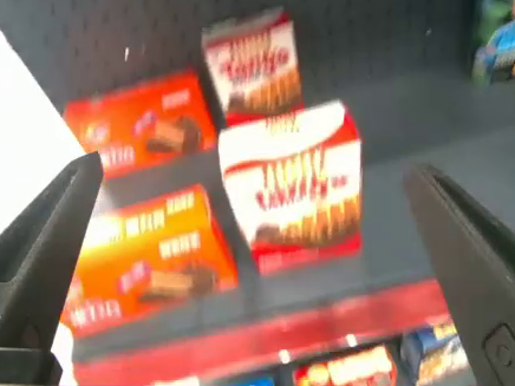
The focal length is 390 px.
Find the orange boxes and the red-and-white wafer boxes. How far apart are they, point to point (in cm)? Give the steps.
Orange boxes: pixel (152, 252), depth ~ 31.4 cm
Red-and-white wafer boxes: pixel (291, 193), depth ~ 29.9 cm
Offset in the image plane ~ 12.0 cm
Depth offset = 31.4 - 29.9 = 1.5 cm
Straight-line distance = sqrt(offset in the image plane**2 + depth offset**2) = sqrt(12.0**2 + 1.5**2) = 12.1 cm
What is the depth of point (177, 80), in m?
0.474
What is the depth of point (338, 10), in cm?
45.5
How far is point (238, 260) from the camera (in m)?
0.384
